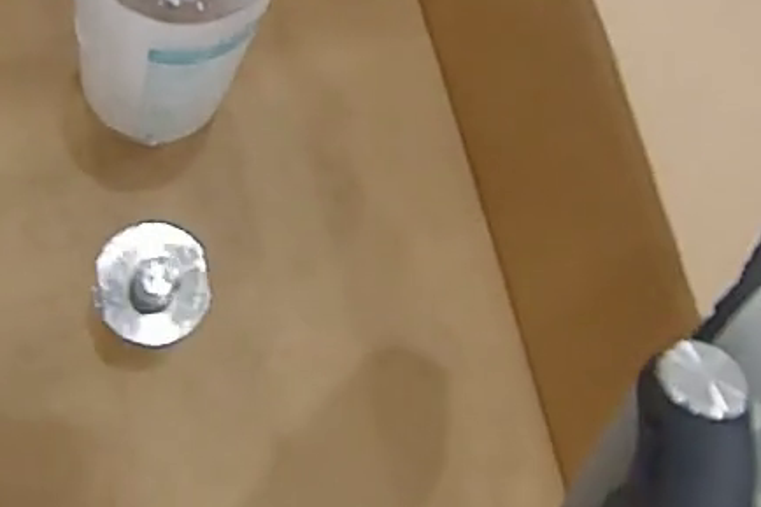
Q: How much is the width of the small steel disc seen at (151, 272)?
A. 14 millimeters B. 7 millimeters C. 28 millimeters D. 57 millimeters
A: C
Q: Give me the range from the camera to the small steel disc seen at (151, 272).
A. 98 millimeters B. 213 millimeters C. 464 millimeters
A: B
